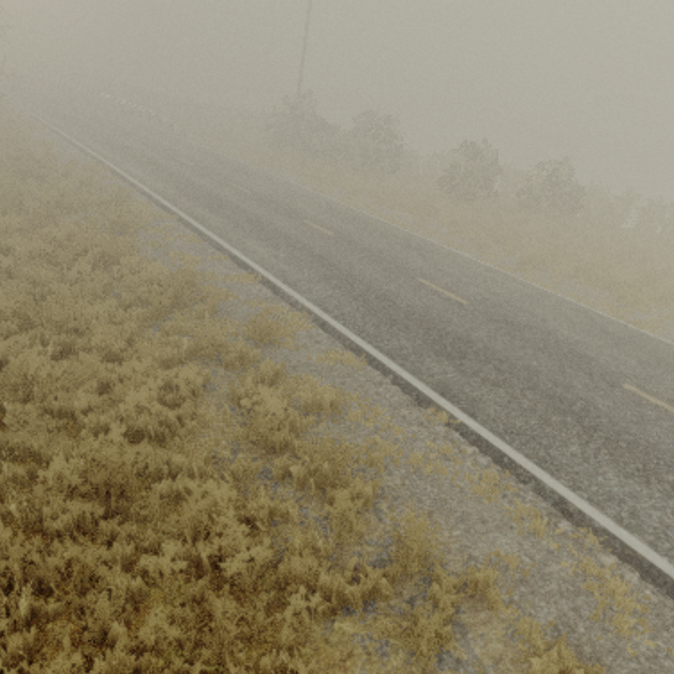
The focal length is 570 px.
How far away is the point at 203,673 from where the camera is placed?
488 centimetres

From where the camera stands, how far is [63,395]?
26.2ft

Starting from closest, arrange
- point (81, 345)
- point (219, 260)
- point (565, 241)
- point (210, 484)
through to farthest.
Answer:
point (210, 484) < point (81, 345) < point (219, 260) < point (565, 241)

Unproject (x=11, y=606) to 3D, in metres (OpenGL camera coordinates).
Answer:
(-2.98, -2.47, -5.08)

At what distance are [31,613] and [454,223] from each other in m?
20.4

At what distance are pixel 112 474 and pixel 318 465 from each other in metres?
2.40

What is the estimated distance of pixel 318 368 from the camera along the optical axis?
10120 mm

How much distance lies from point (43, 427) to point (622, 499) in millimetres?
7595

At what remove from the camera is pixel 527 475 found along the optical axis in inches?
306

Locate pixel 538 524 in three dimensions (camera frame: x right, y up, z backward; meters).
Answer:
(2.40, -2.24, -6.78)

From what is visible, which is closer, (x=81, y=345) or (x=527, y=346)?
(x=81, y=345)

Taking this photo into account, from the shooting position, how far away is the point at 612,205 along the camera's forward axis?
28.4 metres

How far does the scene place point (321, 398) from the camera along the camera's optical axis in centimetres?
866

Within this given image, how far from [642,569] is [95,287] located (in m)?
10.6

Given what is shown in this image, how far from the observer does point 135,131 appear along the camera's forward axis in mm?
34904

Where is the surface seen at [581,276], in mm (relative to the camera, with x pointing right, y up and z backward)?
(7616, 1840, -18153)

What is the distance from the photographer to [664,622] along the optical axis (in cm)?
585

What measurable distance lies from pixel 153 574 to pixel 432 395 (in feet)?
17.8

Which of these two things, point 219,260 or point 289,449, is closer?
point 289,449

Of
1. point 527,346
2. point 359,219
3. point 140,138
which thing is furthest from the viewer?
point 140,138

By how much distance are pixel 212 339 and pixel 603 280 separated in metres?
12.5
